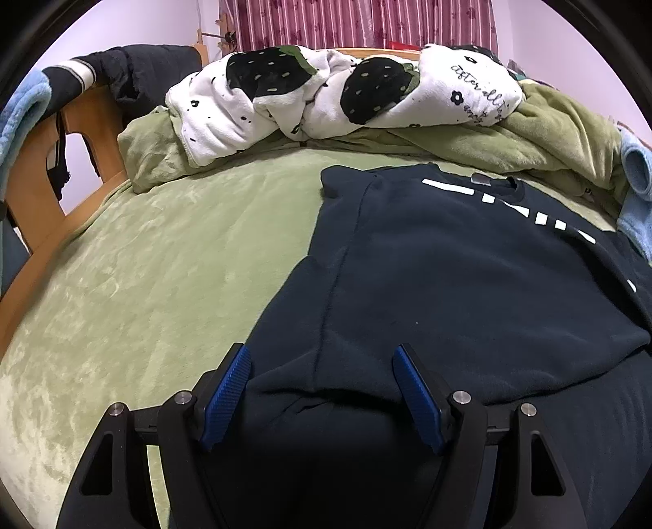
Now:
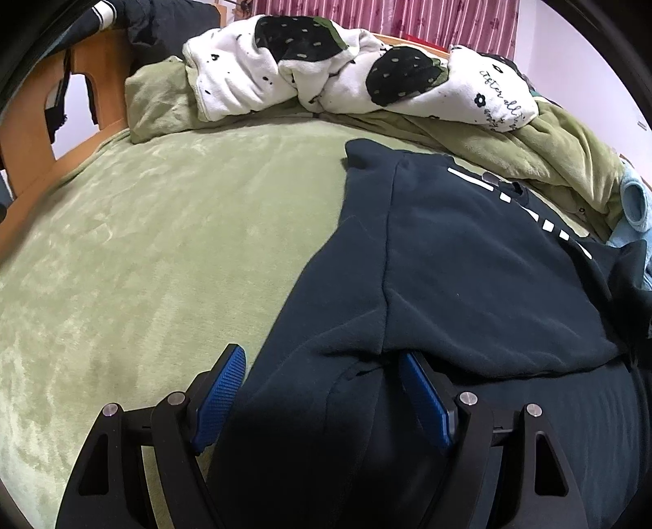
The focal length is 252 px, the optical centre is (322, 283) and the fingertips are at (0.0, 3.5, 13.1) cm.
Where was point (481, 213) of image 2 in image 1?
[458, 223]
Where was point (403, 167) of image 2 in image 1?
[374, 188]
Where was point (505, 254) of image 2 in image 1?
[488, 264]
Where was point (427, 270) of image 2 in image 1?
[379, 300]
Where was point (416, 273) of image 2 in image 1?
[365, 305]
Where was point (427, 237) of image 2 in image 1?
[385, 265]
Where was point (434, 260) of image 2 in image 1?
[391, 290]
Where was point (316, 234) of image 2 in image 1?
[284, 273]
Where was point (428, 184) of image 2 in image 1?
[397, 204]
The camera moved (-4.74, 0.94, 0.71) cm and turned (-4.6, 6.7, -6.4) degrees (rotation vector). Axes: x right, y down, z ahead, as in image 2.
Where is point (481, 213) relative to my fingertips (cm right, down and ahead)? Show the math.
Same point in image 1: (458, 223)
Lens distortion: too large to triangulate
Depth by eye ≈ 18.9 cm
Right of the camera ≈ 14.6 cm
Down from the camera ≈ -6.4 cm
Offset = (right, down, depth) − fingertips = (14.6, -6.4, 18.9) − (0.0, 3.5, 13.1) = (14.6, -9.9, 5.8) cm
Would closing now pinch that exact spot? no
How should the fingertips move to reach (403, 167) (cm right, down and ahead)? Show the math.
Same point in image 1: (374, 188)
Lens distortion: too large to triangulate
Depth by eye ≈ 22.3 cm
Right of the camera ≈ 8.1 cm
Down from the camera ≈ -11.6 cm
Offset = (right, down, depth) − fingertips = (8.1, -11.6, 22.3) − (0.0, 3.5, 13.1) = (8.1, -15.1, 9.2) cm
Would closing now pinch that exact spot? no
